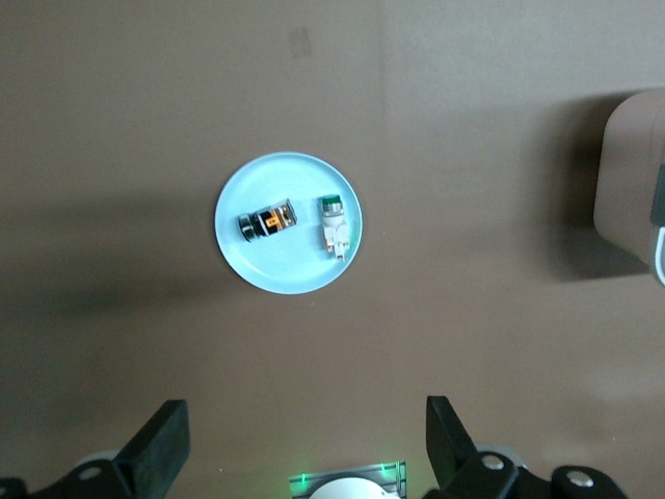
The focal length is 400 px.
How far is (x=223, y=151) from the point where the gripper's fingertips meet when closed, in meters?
0.401

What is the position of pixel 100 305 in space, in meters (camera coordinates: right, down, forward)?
(-0.322, 0.071, 0.545)

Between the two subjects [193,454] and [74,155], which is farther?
[193,454]

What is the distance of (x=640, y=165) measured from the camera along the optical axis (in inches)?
17.37

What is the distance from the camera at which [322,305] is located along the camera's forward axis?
57.2cm

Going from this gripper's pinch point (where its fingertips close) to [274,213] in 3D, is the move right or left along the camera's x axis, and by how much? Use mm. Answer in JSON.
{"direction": "left", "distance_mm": 64}

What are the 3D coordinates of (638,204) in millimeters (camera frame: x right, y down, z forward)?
(338, -55, 446)

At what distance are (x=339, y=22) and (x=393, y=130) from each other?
0.138 metres

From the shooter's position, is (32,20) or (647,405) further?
(647,405)

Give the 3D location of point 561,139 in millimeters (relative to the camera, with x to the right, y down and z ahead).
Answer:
(295, -149, 523)

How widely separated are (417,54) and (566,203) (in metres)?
0.287

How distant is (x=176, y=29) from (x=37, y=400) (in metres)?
0.550

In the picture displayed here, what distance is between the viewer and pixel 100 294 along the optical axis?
0.541 metres

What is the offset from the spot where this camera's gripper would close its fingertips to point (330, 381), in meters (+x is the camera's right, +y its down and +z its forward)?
(0.003, 0.132, 0.449)

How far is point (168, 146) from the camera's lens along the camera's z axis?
488 mm

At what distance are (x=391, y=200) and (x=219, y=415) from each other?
41.6cm

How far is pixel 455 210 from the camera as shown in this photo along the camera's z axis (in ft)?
1.780

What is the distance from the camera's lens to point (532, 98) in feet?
1.651

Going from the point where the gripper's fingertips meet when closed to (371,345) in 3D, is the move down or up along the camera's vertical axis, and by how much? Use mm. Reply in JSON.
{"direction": "down", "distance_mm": 75}

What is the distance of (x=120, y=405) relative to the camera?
0.598 metres

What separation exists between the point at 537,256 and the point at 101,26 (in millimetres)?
619

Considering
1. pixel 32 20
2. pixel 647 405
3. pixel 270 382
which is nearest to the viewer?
pixel 32 20

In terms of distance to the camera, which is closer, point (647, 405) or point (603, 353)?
point (603, 353)

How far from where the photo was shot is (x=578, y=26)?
0.481 meters

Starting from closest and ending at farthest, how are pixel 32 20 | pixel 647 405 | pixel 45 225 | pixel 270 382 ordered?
pixel 32 20
pixel 45 225
pixel 270 382
pixel 647 405

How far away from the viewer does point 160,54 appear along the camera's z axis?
17.94 inches

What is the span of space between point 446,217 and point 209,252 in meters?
0.321
